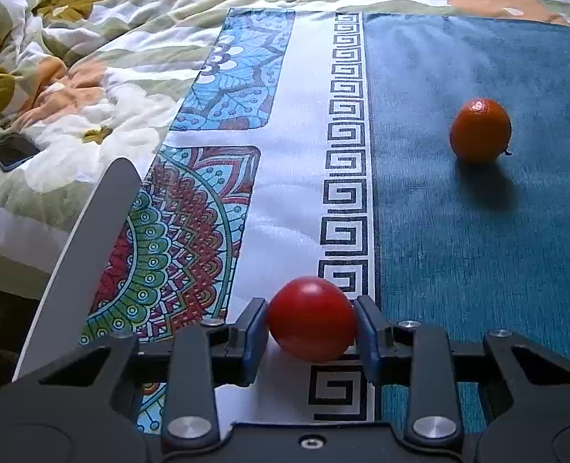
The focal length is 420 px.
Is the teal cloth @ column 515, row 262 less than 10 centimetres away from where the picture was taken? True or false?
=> false
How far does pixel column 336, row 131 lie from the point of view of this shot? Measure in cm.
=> 24.0 centimetres
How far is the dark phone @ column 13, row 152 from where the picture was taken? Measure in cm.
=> 61.7 centimetres
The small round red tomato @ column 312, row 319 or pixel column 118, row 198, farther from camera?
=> pixel column 118, row 198
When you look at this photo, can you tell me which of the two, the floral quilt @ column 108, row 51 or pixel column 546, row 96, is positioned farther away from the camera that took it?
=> the floral quilt @ column 108, row 51
